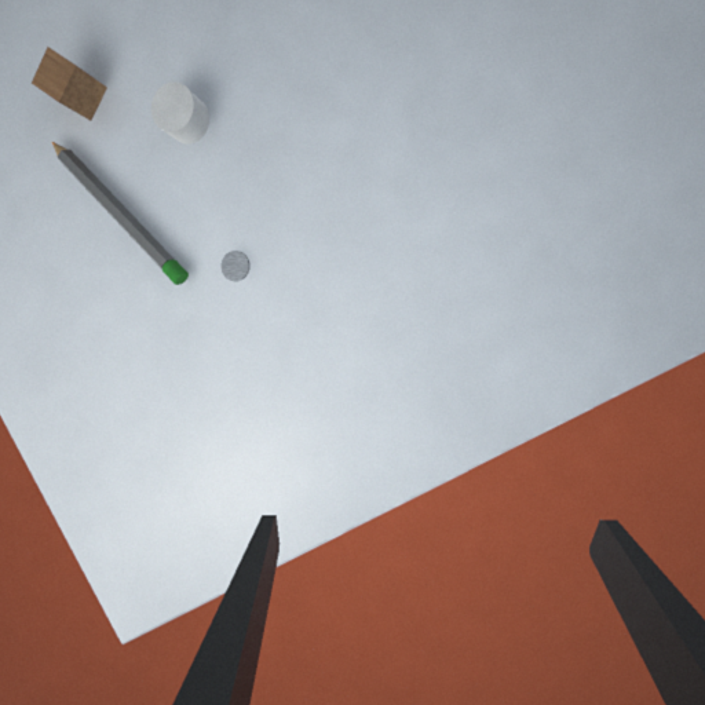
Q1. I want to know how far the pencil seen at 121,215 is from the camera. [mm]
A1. 268 millimeters

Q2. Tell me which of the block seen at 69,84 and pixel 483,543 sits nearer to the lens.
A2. the block seen at 69,84

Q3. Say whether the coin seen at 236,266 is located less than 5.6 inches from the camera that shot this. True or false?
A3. false

